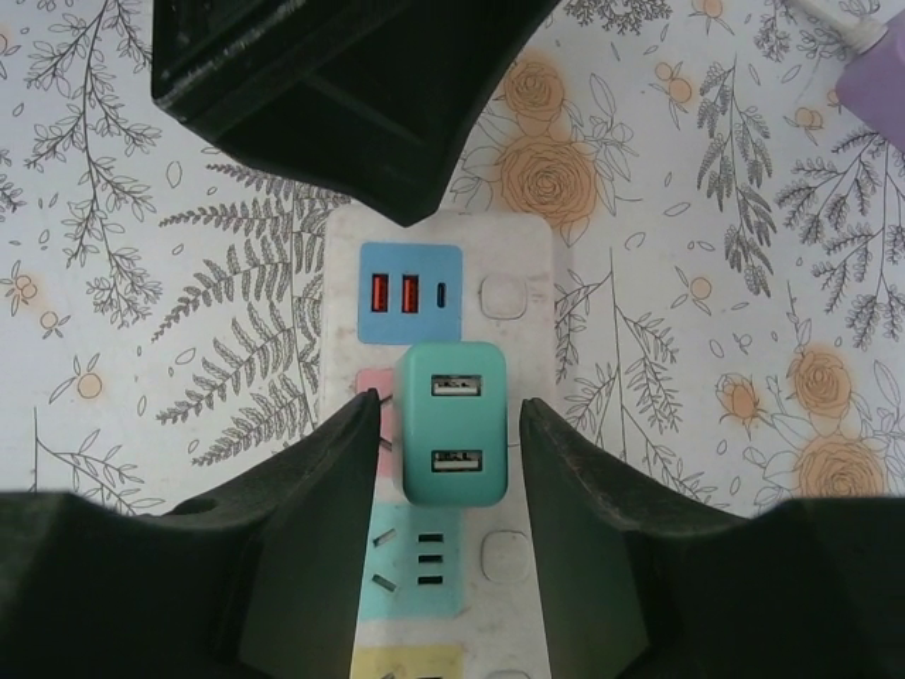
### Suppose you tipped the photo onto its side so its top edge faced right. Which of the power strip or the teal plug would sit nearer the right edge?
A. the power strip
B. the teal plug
B. the teal plug

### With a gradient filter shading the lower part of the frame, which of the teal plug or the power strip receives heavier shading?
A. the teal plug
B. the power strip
B. the power strip

